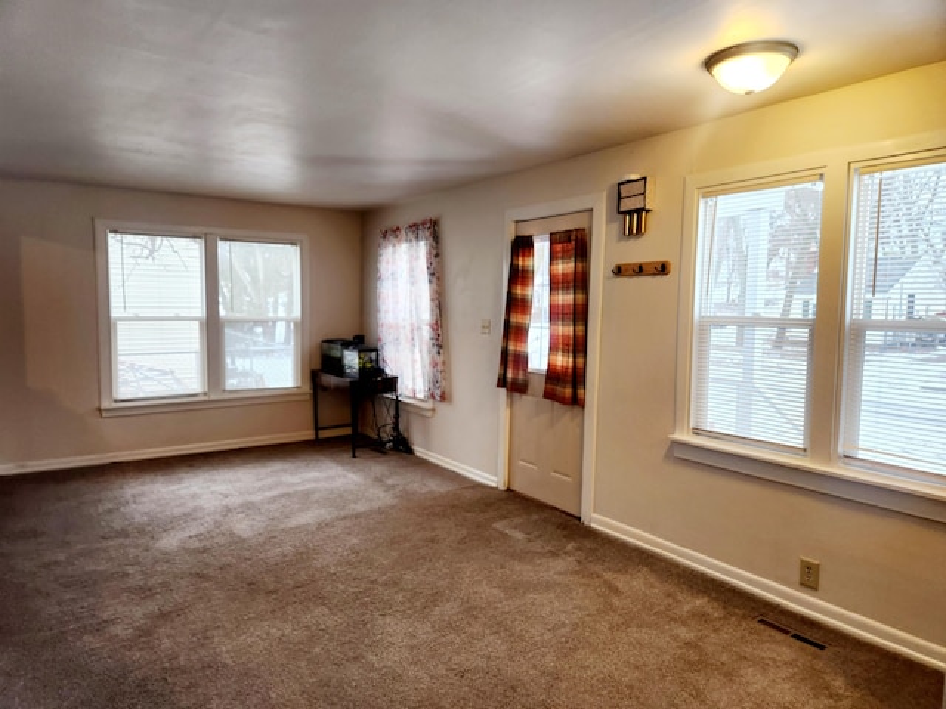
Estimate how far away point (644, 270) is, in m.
3.385
